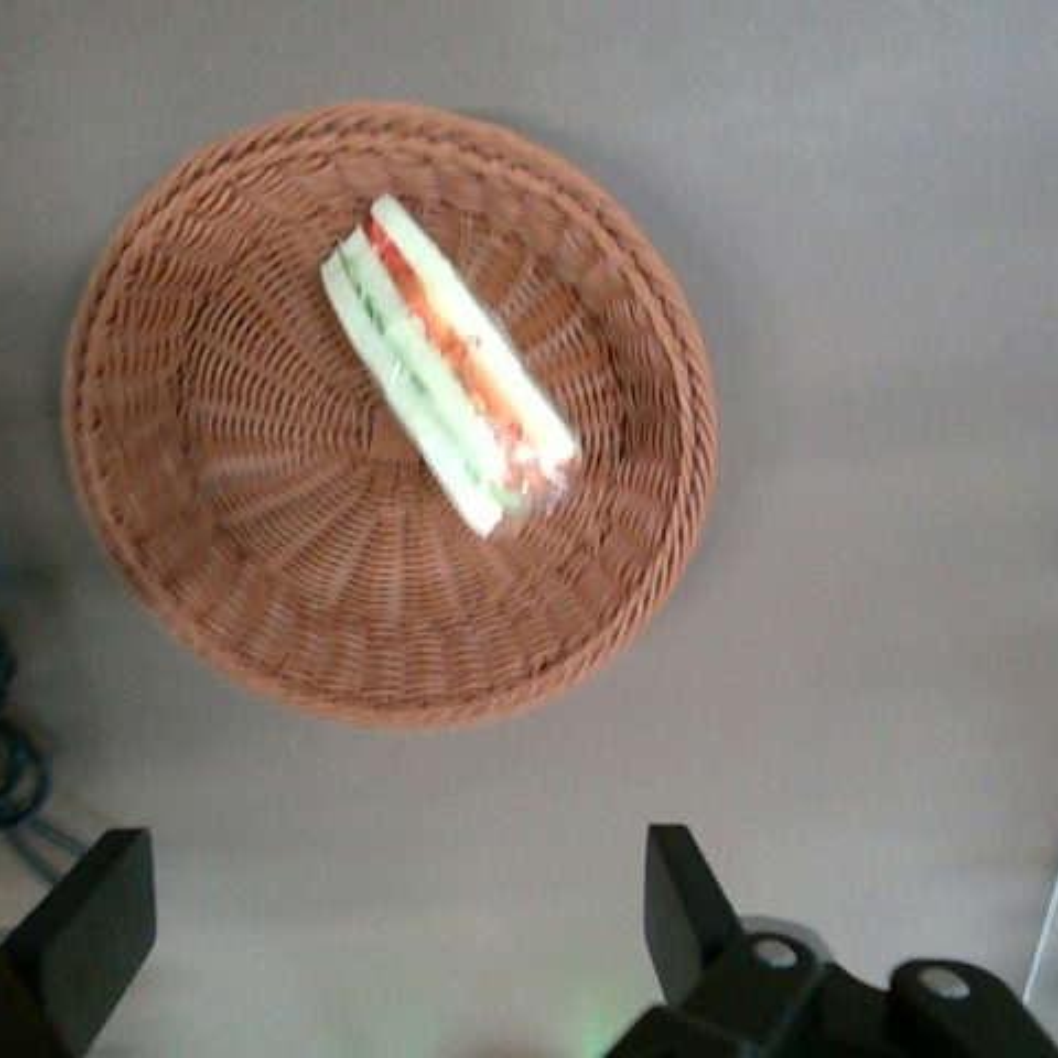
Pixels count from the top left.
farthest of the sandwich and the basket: basket
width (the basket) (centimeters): 29
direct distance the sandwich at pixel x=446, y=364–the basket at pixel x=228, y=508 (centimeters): 17
